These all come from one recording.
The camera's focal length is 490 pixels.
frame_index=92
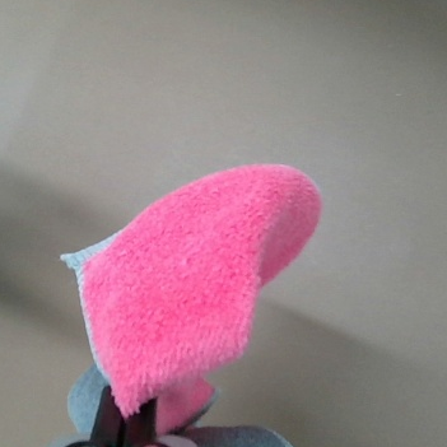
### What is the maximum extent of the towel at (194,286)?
9 cm

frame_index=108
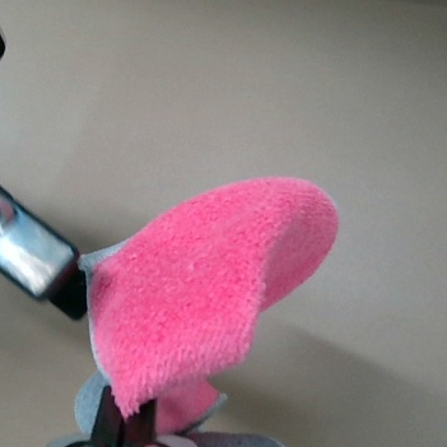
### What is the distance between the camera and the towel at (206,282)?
15 cm

